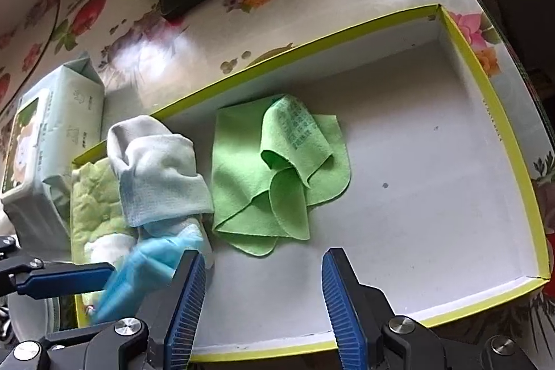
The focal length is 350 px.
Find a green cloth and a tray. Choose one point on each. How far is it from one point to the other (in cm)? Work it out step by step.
Green cloth: at (278, 160), depth ≈ 17.1 cm
Tray: at (437, 222), depth ≈ 16.2 cm
Gap in the image plane ≈ 8.7 cm
Depth gap = 17.1 - 16.2 = 0.9 cm
Distance = √(gap in the image plane² + depth gap²) = √(8.7² + 0.9²) = 8.7 cm
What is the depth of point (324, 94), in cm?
20.6
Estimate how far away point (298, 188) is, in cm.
18.1
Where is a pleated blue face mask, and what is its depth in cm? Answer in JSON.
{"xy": [143, 265], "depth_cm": 15.5}
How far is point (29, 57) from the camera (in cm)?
44.5
